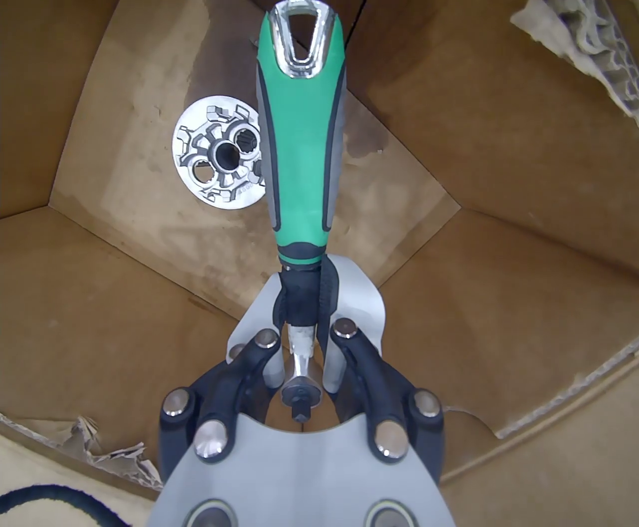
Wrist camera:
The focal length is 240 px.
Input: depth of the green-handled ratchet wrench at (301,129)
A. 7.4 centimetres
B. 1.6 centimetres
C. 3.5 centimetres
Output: A.
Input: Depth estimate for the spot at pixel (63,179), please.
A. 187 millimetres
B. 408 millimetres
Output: A.
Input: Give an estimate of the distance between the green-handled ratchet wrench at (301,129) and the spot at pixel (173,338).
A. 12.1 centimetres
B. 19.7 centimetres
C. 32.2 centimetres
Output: B.
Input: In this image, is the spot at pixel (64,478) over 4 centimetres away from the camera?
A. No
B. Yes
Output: B.
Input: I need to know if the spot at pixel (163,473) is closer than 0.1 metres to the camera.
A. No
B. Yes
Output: B.
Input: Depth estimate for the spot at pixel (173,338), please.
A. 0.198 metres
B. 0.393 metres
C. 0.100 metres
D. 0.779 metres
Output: A.
